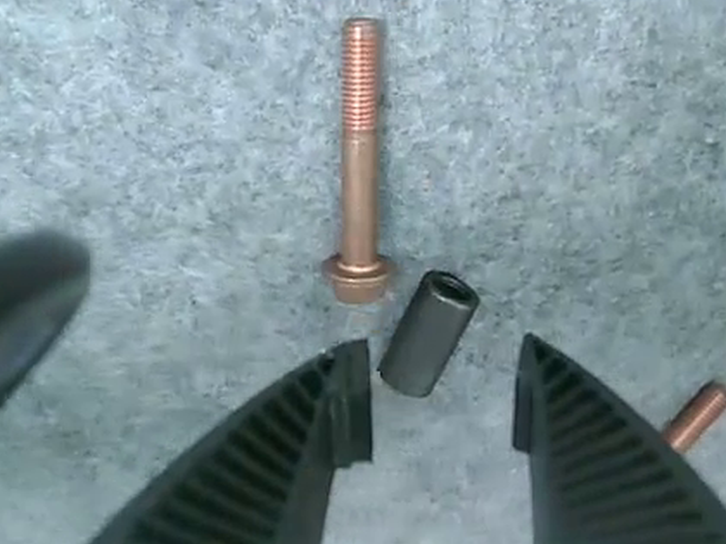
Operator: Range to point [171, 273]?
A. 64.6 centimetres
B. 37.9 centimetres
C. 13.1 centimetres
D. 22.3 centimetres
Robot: D
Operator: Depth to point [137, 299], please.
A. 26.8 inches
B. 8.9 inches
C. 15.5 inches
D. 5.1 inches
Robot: B
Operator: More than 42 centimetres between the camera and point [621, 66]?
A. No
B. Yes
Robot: A
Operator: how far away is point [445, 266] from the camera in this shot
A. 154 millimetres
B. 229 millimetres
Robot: B
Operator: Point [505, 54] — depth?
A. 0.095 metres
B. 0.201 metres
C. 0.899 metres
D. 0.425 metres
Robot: B
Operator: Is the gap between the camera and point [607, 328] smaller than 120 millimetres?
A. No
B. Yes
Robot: A
